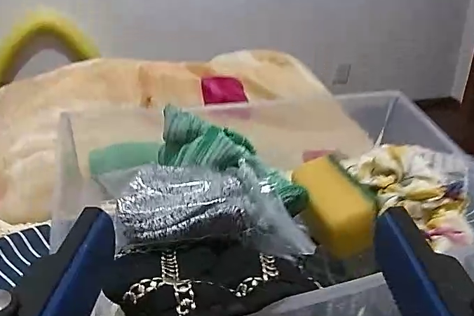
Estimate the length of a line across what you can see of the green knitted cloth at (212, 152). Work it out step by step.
Actual size ≈ 9.2 cm
Edge pixels: (163, 133), (302, 187)
Apparent size = √((302 - 163)² + (187 - 133)²) = 149 px
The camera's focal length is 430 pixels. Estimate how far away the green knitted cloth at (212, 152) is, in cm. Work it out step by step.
Distance from the camera = focal length × actual size / apparent size = 430 × 9.2 / 149 = 26.6 cm
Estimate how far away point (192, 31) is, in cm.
162.8
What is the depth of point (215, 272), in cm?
16.3
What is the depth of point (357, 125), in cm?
33.5
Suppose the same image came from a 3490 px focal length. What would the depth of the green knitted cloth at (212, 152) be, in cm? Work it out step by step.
Distance from the camera = focal length × actual size / apparent size = 3490 × 9.2 / 149 = 215.5 cm
